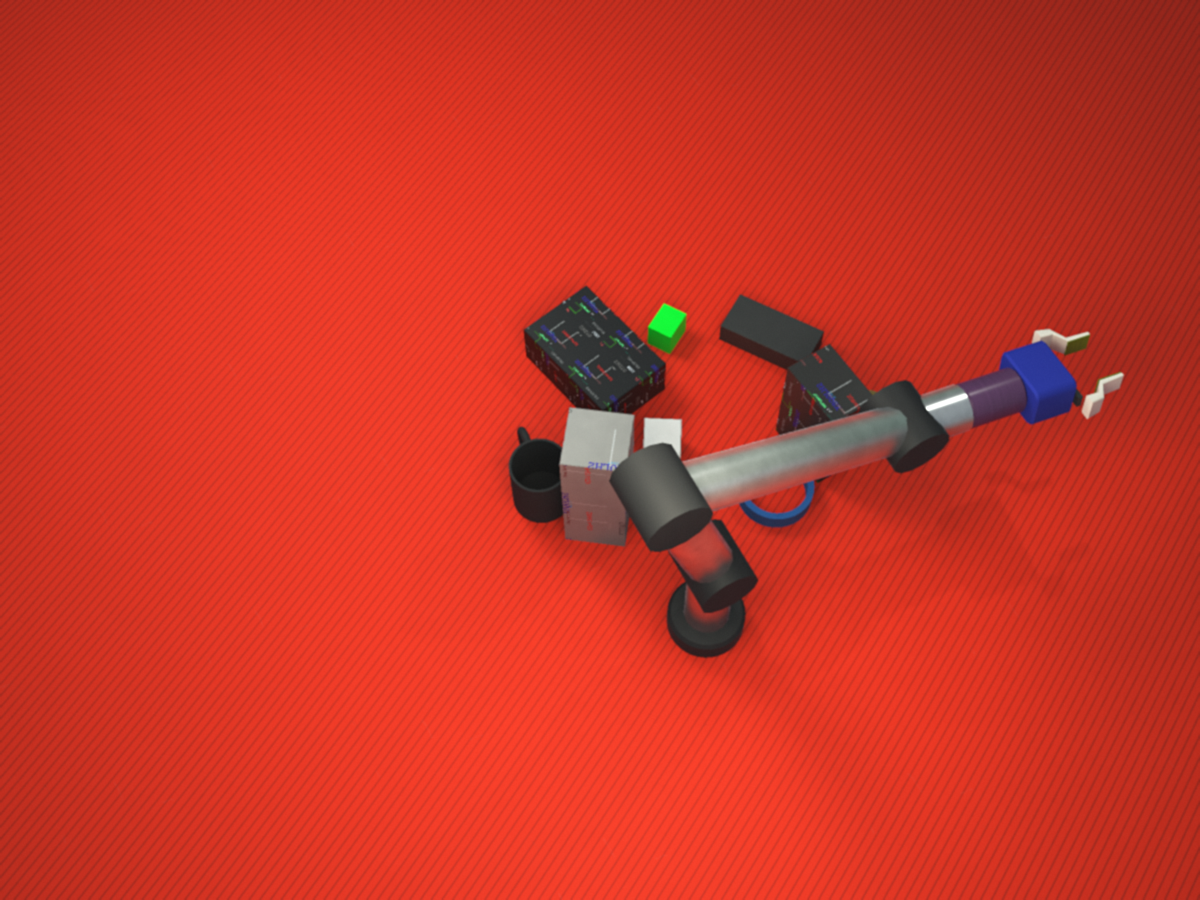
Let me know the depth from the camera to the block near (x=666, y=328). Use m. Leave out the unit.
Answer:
1.86
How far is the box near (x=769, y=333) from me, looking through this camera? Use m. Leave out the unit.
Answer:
1.87
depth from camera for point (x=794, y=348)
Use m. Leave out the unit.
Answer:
1.86
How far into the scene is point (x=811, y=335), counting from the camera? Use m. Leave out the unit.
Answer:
1.86
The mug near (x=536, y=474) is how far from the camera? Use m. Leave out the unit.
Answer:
1.81
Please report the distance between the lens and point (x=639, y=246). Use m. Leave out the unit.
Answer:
1.97
